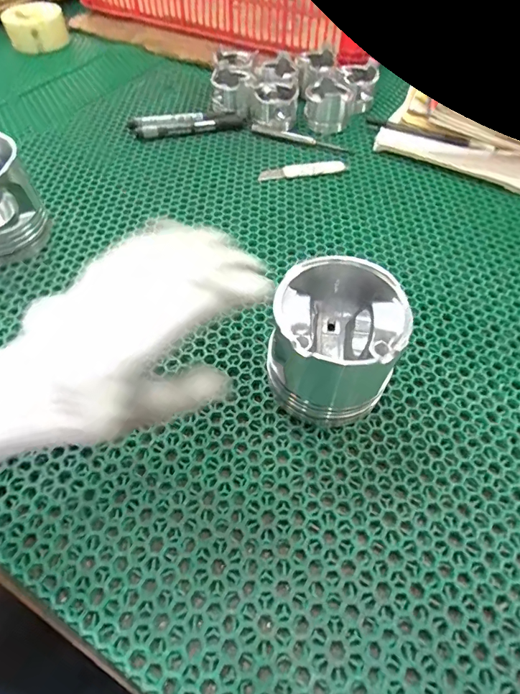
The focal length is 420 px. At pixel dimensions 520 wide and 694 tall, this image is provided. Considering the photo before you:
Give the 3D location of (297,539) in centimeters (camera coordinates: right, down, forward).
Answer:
(2.5, 12.7, 27.5)

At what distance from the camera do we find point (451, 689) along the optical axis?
231 mm

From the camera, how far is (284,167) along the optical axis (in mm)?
514

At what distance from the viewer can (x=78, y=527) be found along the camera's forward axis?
277 mm

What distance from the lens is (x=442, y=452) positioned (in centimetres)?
30.9

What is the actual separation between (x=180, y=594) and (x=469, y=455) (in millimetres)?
223

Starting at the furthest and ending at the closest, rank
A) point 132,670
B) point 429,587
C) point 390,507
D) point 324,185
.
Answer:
point 324,185 > point 390,507 > point 429,587 > point 132,670

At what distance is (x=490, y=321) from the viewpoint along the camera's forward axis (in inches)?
15.07

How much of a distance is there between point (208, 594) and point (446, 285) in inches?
13.33

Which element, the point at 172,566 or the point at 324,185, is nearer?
the point at 172,566

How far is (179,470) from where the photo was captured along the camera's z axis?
0.984ft

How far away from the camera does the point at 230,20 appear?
688mm

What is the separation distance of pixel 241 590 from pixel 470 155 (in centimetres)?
54.8

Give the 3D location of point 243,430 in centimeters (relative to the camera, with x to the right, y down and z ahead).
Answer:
(-1.2, 6.4, 31.8)

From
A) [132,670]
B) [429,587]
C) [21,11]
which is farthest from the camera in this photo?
[21,11]

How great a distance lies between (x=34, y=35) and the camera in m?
0.692

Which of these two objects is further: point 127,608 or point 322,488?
point 322,488

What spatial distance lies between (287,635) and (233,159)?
50.0 cm

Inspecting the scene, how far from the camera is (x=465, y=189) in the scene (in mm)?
498

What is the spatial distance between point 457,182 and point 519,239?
10.7 centimetres

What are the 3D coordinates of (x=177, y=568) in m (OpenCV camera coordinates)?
(-0.052, 0.141, 0.264)

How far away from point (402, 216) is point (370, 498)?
12.63 inches

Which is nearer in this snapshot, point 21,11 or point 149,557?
point 149,557
